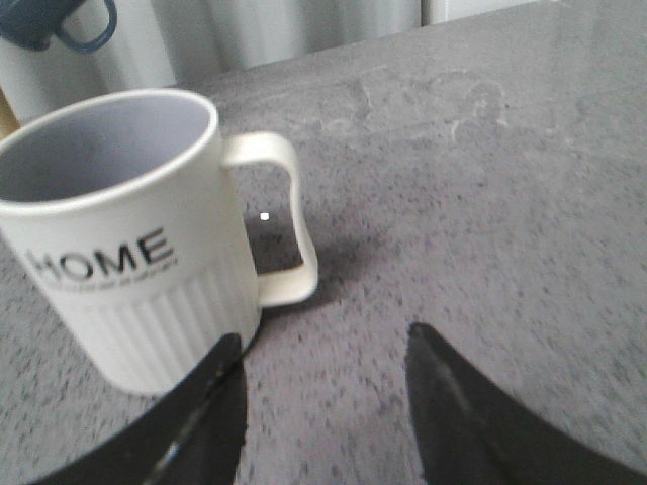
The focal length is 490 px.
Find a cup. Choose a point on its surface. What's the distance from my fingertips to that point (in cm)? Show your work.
Where the fingertips would meet: at (330, 366), depth ≈ 11.7 cm
Cup: at (122, 224), depth ≈ 14.2 cm
Forward = object depth - fingertip depth = 14.2 - 11.7 = 2.5 cm
Right of the fingertips ≈ -5.9 cm
Down from the fingertips ≈ -3.4 cm
Distance = √(forward² + right² + down²) = √(2.5² + (-5.9)² + (-3.4)²) = 7.3 cm
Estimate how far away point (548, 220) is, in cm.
24.9
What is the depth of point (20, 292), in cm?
26.1
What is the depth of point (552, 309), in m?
0.20
